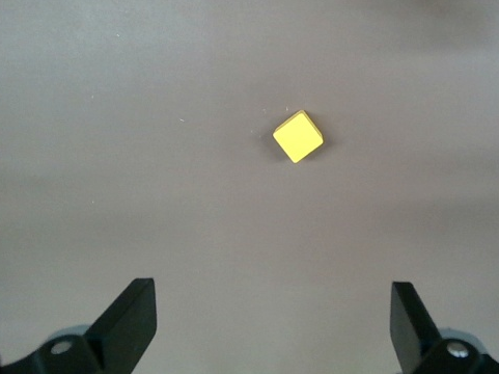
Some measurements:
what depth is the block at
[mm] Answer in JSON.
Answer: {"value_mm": 529}
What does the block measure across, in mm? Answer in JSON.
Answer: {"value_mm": 51}
